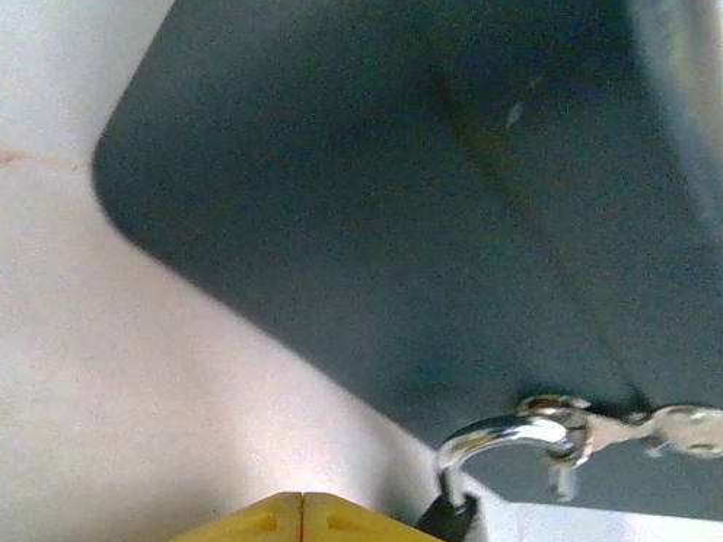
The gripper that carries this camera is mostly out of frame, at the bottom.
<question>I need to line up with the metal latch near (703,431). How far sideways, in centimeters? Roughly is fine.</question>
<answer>Right by 7 centimeters.</answer>
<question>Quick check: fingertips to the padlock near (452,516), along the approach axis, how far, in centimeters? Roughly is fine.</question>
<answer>Approximately 2 centimeters.</answer>
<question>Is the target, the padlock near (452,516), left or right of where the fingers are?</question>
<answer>Right.</answer>
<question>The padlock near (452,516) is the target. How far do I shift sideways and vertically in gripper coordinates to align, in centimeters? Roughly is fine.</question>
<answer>Right by 3 centimeters / down by 2 centimeters.</answer>
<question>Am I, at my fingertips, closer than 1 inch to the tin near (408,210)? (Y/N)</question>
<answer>N.</answer>
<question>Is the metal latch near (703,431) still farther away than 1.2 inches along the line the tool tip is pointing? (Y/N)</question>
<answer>N.</answer>
